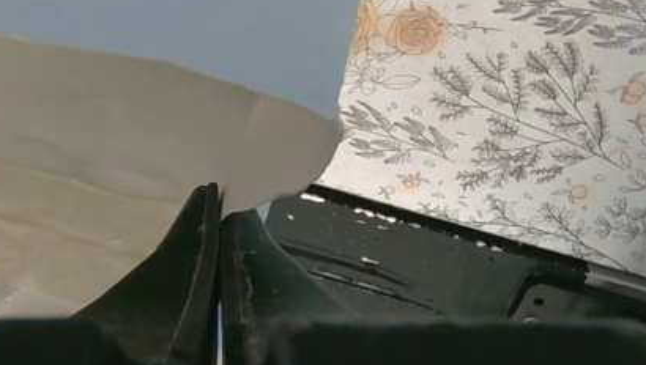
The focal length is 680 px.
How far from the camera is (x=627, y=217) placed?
435 mm

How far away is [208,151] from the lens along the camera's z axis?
8.02 inches

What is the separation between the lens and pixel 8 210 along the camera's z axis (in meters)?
0.21

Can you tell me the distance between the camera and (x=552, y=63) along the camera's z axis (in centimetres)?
38.6

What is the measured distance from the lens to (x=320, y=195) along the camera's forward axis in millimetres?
450

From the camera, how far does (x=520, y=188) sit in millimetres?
431

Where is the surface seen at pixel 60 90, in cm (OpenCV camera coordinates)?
(-8.5, -2.9, 20.9)

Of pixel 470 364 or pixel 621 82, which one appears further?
pixel 621 82

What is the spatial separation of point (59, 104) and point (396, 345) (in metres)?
0.20

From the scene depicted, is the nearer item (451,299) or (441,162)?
(441,162)

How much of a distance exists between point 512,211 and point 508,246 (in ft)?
0.09

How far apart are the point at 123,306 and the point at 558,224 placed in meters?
0.40

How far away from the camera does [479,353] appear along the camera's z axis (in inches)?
1.36

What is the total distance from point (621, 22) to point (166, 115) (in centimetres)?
26.8

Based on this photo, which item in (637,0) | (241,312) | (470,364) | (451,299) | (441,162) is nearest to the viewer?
(470,364)

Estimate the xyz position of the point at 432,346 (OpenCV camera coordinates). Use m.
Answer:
(0.005, 0.008, 0.035)

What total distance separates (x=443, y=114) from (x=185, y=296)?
339 mm

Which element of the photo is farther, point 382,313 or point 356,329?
point 382,313

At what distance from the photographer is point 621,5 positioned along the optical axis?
36.5 centimetres

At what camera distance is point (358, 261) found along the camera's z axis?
47.5cm

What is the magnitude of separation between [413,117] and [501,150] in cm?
5.5

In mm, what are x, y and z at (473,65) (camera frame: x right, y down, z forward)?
(82, -66, 390)

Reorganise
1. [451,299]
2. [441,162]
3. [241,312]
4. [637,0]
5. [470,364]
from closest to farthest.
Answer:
[470,364]
[241,312]
[637,0]
[441,162]
[451,299]
